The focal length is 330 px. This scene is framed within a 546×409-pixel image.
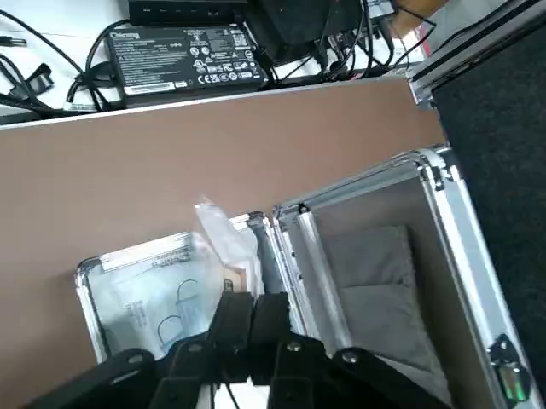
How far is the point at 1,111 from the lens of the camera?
343 mm

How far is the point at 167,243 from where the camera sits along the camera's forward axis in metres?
0.270

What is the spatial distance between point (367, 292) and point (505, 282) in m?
0.536

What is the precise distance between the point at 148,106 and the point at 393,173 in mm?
319

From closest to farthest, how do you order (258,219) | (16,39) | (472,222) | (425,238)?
(472,222), (425,238), (258,219), (16,39)

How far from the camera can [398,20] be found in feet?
1.890

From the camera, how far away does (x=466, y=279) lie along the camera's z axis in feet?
0.547

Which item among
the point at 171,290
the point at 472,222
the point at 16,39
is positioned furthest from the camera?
the point at 16,39

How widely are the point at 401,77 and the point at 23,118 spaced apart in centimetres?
58.3

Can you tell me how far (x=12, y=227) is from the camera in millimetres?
321

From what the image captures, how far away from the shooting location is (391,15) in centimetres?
56.6

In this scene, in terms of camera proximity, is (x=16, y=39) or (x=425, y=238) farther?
(x=16, y=39)

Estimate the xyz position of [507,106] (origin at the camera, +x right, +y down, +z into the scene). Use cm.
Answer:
(40.9, -18.1, 57.8)

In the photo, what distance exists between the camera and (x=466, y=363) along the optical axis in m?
0.197

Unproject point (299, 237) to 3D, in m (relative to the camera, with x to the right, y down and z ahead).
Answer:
(0.022, 0.027, 0.308)

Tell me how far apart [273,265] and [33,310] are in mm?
236

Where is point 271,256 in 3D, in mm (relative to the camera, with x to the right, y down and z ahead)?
(-4, 45, 307)

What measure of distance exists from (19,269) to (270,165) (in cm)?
30.2

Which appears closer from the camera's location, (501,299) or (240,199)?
(501,299)

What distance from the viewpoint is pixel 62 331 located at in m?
0.322

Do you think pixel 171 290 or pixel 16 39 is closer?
pixel 171 290

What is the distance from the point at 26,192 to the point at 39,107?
97mm

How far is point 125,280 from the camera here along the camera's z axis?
0.872 ft
